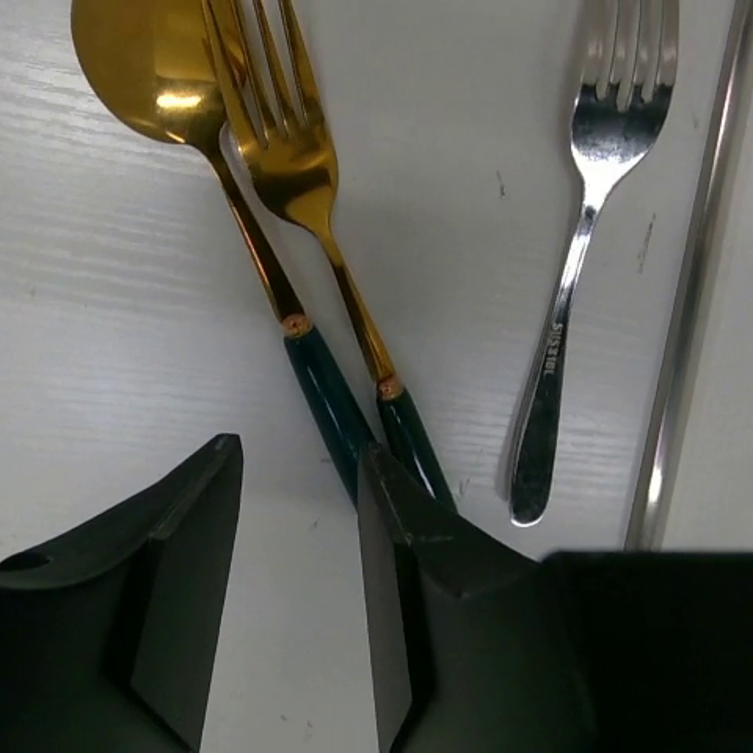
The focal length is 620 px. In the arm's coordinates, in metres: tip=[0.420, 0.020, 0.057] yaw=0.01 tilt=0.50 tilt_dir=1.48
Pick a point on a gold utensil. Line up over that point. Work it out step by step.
Gold utensil: at (140, 50)
Going straight down, the gripper lands at: (293, 385)
Offset right in the image ≈ -0.034 m
Offset up in the image ≈ 0.089 m
Image right, in the arm's axes = (cos(yaw), sin(yaw)) = (cos(0.01), sin(0.01)) = (1.000, 0.010)
Image up, in the arm's axes = (-sin(yaw), cos(yaw)) = (-0.010, 1.000)
Move = offset right × image right + offset up × image up = -0.034 × (1.000, 0.010) + 0.089 × (-0.010, 1.000) = (-0.035, 0.089) m
New position = tip + move = (0.420, 0.020) + (-0.035, 0.089) = (0.385, 0.109) m
Length of the move = √((-0.035)² + 0.089²) = 0.096 m
Lined up already (within 0.02 m)? 0.096 ≥ 0.02, so no
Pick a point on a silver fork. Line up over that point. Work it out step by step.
Silver fork: at (628, 77)
Going straight down, the gripper lands at: (293, 385)
Offset right in the image ≈ 0.085 m
Offset up in the image ≈ 0.085 m
Image right, in the arm's axes = (cos(yaw), sin(yaw)) = (cos(0.01), sin(0.01)) = (1.000, 0.010)
Image up, in the arm's axes = (-sin(yaw), cos(yaw)) = (-0.010, 1.000)
Move = offset right × image right + offset up × image up = 0.085 × (1.000, 0.010) + 0.085 × (-0.010, 1.000) = (0.084, 0.086) m
New position = tip + move = (0.420, 0.020) + (0.084, 0.086) = (0.504, 0.106) m
Length of the move = √(0.084² + 0.086²) = 0.120 m
Lined up already (within 0.02 m)? 0.120 ≥ 0.02, so no
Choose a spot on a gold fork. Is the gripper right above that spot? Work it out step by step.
Gold fork: at (291, 157)
Going straight down, the gripper lands at: (293, 385)
Offset right in the image ≈ 0.001 m
Offset up in the image ≈ 0.066 m
Image right, in the arm's axes = (cos(yaw), sin(yaw)) = (cos(0.01), sin(0.01)) = (1.000, 0.010)
Image up, in the arm's axes = (-sin(yaw), cos(yaw)) = (-0.010, 1.000)
Move = offset right × image right + offset up × image up = 0.001 × (1.000, 0.010) + 0.066 × (-0.010, 1.000) = (0.000, 0.066) m
New position = tip + move = (0.420, 0.020) + (0.000, 0.066) = (0.420, 0.086) m
Length of the move = √(0.000² + 0.066²) = 0.066 m
Lined up (within 0.02 m)? 0.066 ≥ 0.02, so no
